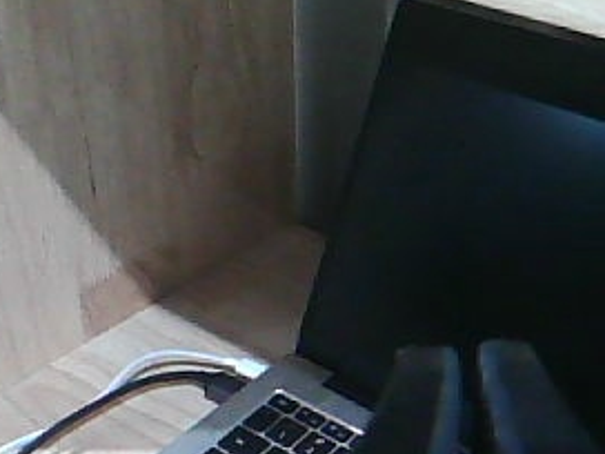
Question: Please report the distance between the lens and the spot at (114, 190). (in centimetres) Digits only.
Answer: 65.5

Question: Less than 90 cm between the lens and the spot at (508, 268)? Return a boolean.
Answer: True

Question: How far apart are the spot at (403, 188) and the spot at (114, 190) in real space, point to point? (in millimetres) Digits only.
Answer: 170

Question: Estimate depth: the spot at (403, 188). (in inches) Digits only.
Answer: 23.7

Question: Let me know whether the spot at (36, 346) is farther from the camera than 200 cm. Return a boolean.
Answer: False

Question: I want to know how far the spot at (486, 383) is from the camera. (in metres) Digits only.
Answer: 0.104

